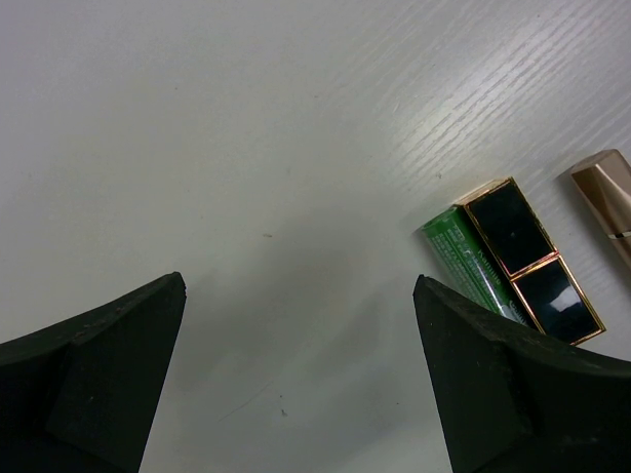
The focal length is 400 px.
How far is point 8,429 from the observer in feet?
0.214

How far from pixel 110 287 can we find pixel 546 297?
21.6 centimetres

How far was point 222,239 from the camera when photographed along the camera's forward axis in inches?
8.16

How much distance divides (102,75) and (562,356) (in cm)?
23.4

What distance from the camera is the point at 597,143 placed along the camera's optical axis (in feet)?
0.572

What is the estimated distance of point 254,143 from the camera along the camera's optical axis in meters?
0.199

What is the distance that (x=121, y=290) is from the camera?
0.721ft

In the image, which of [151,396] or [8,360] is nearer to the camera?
[8,360]

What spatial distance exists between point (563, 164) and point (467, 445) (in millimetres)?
135

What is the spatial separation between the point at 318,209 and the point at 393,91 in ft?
0.215

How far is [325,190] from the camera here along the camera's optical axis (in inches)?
7.72

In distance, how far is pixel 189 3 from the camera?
0.198 m

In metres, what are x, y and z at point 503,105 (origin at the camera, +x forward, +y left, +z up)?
(0.179, -0.084, 0.059)

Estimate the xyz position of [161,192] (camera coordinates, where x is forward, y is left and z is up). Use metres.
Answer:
(0.210, 0.081, 0.023)

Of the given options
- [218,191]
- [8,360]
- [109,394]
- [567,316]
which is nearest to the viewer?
[8,360]

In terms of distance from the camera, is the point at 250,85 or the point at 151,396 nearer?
the point at 151,396

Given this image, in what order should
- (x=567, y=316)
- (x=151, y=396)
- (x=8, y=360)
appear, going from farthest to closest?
1. (x=567, y=316)
2. (x=151, y=396)
3. (x=8, y=360)

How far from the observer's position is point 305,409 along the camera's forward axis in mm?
209

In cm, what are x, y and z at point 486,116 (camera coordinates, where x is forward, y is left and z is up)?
(18.1, -7.8, 5.4)

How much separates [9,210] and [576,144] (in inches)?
11.62

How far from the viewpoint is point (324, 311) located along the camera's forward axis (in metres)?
0.202

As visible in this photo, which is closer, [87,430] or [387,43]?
[87,430]

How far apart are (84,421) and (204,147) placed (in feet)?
0.477
